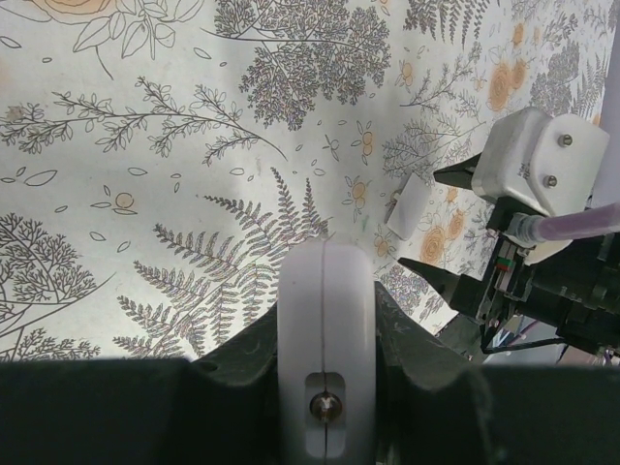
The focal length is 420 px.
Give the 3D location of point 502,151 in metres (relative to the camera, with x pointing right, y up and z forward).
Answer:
(0.087, 0.036, 0.180)

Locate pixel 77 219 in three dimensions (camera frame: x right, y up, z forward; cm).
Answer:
(-9.7, 0.5, 18.3)

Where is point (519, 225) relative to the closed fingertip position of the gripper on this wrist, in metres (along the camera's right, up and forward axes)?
(0.089, 0.024, 0.041)

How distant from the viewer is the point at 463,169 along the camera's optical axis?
0.989ft

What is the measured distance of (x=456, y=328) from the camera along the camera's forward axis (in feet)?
1.521

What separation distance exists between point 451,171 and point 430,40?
100 mm

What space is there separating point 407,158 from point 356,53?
0.312 feet

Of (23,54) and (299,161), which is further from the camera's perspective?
(299,161)

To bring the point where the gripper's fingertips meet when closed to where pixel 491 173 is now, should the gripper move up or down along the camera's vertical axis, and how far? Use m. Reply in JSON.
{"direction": "up", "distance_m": 0.047}

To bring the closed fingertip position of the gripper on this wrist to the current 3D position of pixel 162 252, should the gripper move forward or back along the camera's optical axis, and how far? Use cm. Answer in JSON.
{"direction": "forward", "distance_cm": 6.3}

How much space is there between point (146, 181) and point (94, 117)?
3.4 cm

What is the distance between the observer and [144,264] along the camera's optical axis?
0.207m

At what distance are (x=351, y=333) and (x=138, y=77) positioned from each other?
0.162 metres

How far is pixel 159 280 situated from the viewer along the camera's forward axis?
214 millimetres

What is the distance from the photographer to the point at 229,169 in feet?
0.734

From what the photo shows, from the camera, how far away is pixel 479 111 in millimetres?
380

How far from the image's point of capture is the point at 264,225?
0.817 feet

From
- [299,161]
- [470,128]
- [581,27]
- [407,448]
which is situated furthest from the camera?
[581,27]

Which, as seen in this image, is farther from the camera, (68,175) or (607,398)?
(68,175)

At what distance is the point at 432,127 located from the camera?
33.5 cm

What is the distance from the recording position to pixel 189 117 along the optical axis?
0.203 meters

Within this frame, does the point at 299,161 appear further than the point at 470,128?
No

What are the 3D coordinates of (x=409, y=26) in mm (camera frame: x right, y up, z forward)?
(70, 145, 287)

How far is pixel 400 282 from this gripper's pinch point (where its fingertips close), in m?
0.225

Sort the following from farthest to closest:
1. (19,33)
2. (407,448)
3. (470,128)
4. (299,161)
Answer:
1. (470,128)
2. (299,161)
3. (19,33)
4. (407,448)

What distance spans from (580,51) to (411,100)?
1.215 feet

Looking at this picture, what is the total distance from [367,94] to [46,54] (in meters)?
0.179
